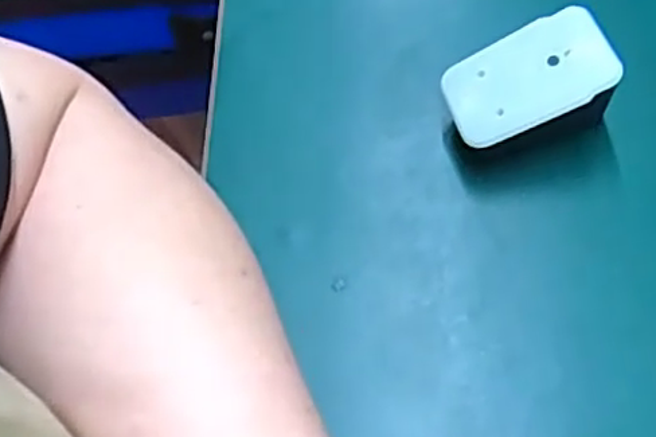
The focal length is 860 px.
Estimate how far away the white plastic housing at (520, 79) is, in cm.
36.2
